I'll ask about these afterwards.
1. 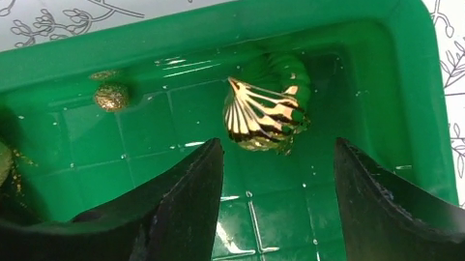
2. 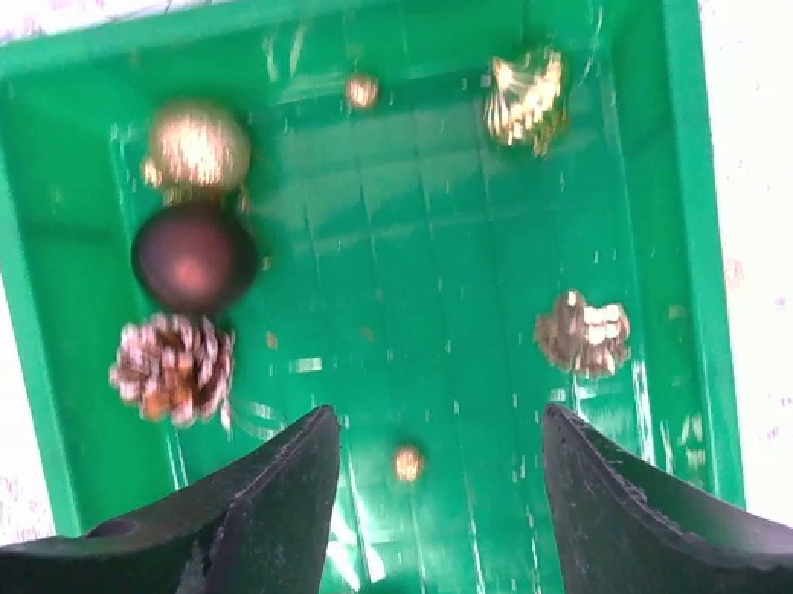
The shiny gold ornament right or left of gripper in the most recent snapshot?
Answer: right
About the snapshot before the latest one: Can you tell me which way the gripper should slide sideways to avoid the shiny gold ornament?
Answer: right
